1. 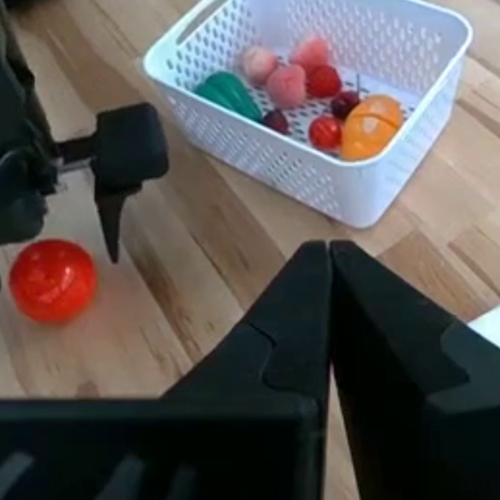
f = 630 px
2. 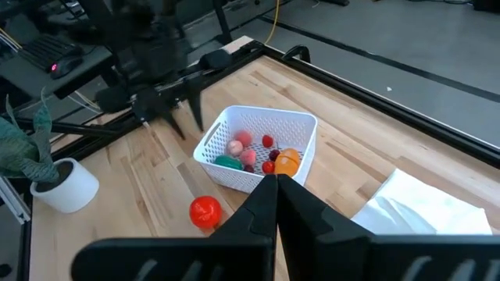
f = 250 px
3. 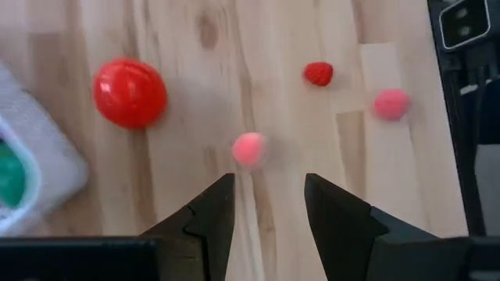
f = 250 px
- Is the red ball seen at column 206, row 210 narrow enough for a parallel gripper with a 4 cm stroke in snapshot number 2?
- no
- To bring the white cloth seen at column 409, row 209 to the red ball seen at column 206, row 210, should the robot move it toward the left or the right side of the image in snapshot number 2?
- left
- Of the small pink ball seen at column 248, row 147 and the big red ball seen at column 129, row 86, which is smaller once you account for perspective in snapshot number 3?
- the small pink ball
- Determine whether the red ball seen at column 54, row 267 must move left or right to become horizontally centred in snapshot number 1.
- right
